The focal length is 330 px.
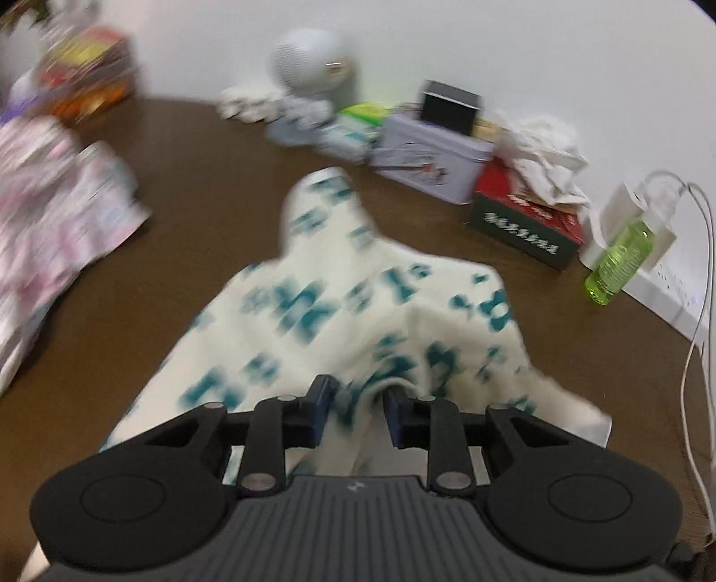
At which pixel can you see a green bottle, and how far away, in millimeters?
[623, 265], 216 millimeters

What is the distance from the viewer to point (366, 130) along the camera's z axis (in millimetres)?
299

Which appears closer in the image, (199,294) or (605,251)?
(199,294)

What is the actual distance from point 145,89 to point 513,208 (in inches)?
25.87

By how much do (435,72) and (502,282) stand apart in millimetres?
224

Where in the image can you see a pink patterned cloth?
[53,192]

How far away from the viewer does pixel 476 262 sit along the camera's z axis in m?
0.250

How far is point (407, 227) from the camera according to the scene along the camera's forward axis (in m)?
0.265

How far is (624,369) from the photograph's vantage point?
205 mm

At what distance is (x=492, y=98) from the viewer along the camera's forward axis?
0.267 m

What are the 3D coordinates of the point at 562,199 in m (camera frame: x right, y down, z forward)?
(0.170, -0.088, 0.235)

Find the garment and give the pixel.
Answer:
(314,290)

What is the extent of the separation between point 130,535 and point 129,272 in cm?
22.1

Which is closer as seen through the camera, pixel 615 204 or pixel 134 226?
pixel 134 226

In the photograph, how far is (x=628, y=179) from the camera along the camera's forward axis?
0.238 metres

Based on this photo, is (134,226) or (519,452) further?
(134,226)

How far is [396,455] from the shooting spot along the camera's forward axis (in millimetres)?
154

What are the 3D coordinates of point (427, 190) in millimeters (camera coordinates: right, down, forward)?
(63, -108, 298)

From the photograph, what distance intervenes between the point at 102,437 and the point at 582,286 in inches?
14.75

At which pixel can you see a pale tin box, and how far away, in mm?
(424,157), 278 mm

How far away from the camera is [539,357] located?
203 millimetres
